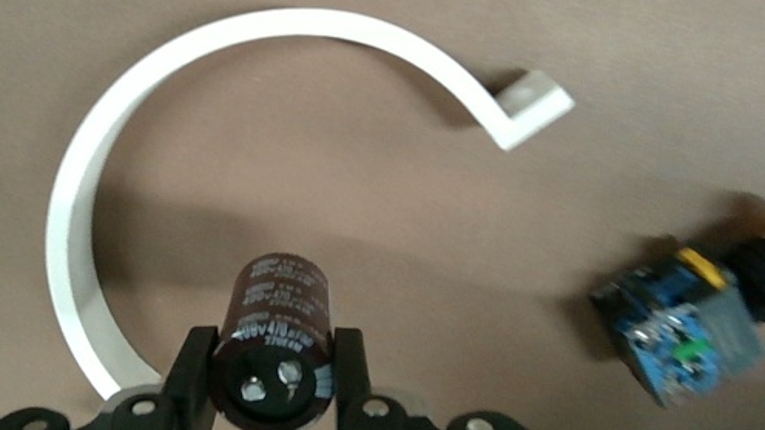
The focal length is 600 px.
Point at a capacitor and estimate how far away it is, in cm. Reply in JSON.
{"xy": [270, 362], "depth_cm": 13.9}
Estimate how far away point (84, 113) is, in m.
0.20
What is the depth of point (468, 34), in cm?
19.6
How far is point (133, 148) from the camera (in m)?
0.20
